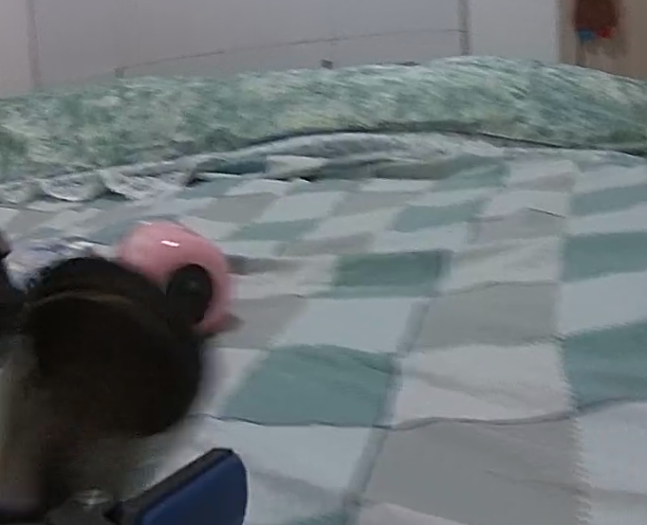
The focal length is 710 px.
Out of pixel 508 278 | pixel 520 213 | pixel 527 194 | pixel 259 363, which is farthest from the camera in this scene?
pixel 527 194

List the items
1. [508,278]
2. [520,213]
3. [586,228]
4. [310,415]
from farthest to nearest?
[520,213] → [586,228] → [508,278] → [310,415]

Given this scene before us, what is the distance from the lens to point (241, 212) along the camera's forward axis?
0.898m

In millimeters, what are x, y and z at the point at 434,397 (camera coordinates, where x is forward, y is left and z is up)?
(366, -58, -72)

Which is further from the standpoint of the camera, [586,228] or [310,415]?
[586,228]

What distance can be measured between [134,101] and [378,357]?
45.25 inches

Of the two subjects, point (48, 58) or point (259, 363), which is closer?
point (259, 363)

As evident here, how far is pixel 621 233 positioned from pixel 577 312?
15.3 cm

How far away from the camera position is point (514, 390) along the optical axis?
35.4 centimetres

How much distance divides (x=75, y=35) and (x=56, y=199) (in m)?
1.704

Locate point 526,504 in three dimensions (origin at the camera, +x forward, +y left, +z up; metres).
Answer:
(0.257, -0.077, -0.096)

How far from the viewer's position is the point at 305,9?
2286 millimetres

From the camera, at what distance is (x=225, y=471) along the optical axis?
0.410ft

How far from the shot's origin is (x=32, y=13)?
2.617m

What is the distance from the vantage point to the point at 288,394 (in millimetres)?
401

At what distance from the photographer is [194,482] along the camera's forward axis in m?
0.117

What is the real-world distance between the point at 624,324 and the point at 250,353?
24.3cm

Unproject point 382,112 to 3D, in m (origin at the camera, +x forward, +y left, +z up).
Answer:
(1.103, -0.089, 0.238)

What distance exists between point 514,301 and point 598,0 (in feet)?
6.087

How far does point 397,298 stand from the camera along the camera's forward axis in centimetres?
52.7

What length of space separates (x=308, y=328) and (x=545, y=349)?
17.7cm

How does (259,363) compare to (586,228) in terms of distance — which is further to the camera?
(586,228)

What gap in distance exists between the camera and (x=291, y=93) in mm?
1203
